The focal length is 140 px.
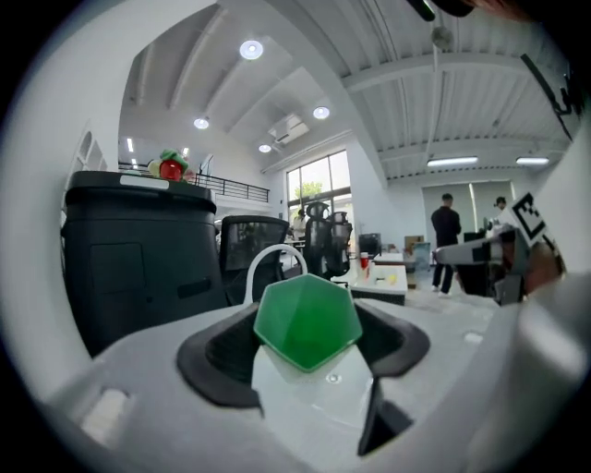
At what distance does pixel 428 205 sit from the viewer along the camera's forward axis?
3.423m

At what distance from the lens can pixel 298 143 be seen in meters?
5.132

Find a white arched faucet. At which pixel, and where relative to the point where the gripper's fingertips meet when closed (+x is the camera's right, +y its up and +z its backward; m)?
(274, 261), offset (-0.208, -0.154, -0.935)

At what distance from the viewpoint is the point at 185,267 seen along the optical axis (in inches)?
13.80

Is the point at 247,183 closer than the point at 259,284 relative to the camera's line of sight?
No

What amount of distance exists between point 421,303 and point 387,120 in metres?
2.975

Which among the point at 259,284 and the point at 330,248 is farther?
the point at 330,248

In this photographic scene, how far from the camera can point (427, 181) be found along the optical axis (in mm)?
3348

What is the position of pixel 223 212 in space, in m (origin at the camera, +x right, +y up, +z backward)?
(-3.250, 0.915, -5.345)

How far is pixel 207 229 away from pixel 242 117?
5.844 m

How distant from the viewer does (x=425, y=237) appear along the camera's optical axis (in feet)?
11.551

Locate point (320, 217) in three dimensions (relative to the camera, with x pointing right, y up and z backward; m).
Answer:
(0.179, 0.155, -1.234)

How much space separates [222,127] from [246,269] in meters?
6.336

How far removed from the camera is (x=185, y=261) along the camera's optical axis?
1.157 feet

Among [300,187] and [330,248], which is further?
[300,187]

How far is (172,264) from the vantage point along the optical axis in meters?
0.317

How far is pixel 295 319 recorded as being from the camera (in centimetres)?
11.8

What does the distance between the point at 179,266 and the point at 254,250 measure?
20.44 inches
